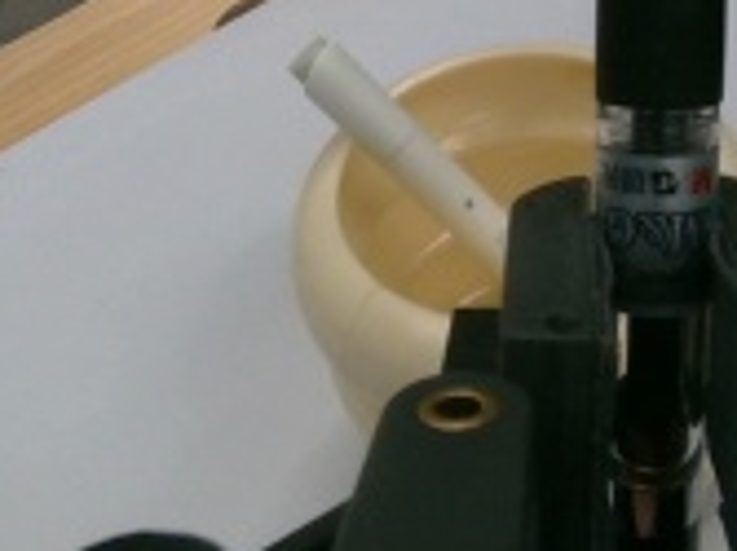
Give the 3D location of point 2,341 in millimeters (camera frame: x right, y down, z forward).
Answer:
(-115, 20, 335)

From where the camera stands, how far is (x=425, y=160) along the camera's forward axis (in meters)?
0.210

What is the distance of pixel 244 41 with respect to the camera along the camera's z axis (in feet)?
1.340

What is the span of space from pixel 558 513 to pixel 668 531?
0.020m

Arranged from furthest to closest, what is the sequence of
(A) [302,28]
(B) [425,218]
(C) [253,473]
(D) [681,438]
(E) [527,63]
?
(A) [302,28], (C) [253,473], (B) [425,218], (E) [527,63], (D) [681,438]

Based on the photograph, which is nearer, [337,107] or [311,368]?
[337,107]

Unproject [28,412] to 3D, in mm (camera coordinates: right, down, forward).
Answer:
(-100, 40, 315)

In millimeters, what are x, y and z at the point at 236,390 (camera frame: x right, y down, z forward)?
(-38, 34, 304)

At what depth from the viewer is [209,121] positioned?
0.381m

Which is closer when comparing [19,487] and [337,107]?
[337,107]

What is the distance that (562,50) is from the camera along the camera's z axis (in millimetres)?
221

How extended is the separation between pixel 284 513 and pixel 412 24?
8.30 inches

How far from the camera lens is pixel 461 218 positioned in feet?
0.706

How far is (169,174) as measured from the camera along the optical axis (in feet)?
1.205

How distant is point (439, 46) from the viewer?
38.3 cm

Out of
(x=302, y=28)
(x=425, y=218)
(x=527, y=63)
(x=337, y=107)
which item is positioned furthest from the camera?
(x=302, y=28)

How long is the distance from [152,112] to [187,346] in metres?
0.116

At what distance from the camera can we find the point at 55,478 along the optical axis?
29.9 cm

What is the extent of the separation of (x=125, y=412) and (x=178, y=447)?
0.023m

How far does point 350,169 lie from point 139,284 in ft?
0.471

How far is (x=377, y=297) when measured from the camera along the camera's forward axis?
188 millimetres
